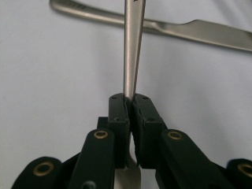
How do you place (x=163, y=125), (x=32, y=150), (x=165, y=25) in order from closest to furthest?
(x=163, y=125), (x=32, y=150), (x=165, y=25)

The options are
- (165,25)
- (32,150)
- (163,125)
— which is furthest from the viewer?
(165,25)

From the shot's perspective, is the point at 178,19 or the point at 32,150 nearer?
the point at 32,150

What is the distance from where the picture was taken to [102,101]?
14.0cm

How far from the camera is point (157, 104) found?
0.456 feet

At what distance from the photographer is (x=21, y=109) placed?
0.138m

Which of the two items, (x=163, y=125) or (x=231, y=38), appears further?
(x=231, y=38)

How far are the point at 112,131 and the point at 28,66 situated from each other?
0.121 meters

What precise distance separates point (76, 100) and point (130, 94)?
6.8 cm

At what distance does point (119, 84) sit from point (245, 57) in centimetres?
10.5

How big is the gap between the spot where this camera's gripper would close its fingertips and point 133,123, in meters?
0.026

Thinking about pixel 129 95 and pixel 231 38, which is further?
pixel 231 38

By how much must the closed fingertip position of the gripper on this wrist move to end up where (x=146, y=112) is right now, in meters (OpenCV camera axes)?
(0.010, 0.001, -0.034)

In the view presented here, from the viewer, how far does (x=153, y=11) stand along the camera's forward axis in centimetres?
16.1

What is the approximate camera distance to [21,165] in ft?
0.416

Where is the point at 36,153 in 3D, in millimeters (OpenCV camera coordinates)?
(-71, 46, 129)

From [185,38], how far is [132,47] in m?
0.083

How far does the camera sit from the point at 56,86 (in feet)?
0.469

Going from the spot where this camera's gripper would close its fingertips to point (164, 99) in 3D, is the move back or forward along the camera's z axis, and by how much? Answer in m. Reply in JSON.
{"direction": "forward", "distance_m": 0.027}

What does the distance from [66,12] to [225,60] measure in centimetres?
14.7

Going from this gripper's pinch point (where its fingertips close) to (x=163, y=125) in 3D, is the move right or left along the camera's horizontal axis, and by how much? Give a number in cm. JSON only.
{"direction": "right", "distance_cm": 1.7}

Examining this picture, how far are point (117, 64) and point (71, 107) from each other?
0.054m

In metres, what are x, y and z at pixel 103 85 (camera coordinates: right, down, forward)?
(-0.019, -0.008, 0.143)

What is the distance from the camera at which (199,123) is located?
13.5cm

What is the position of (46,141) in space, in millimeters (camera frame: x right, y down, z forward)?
(-63, 37, 131)

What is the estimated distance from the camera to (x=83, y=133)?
13.3 cm

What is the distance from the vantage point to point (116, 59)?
14.9 cm
